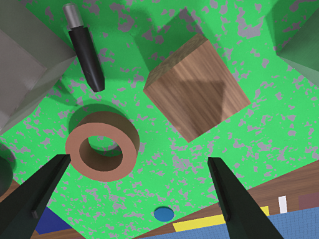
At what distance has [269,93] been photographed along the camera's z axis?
0.15 m

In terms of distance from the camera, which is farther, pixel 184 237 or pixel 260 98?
pixel 184 237

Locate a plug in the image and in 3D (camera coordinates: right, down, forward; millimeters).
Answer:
[84,48], at (-46, -43, 130)

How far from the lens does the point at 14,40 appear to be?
0.10m

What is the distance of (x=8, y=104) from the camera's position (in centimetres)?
11.6

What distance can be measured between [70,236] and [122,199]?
0.275ft

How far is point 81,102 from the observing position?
6.26 inches

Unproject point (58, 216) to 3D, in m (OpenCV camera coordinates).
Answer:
(-0.102, 0.098, 0.216)

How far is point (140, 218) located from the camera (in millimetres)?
212

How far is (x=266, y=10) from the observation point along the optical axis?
12.7 centimetres

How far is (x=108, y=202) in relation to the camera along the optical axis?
0.670 feet

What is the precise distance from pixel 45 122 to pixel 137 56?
9.1cm

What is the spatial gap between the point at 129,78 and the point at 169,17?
47 mm

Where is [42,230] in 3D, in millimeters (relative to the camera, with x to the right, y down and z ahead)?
(-125, 119, 228)

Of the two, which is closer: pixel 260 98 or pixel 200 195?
pixel 260 98

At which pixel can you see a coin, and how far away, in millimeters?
[164, 214], 205 millimeters

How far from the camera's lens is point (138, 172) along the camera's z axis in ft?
0.61

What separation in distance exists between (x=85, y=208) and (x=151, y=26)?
6.98 inches

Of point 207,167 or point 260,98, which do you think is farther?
point 207,167

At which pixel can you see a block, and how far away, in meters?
(195, 89), 0.109 meters
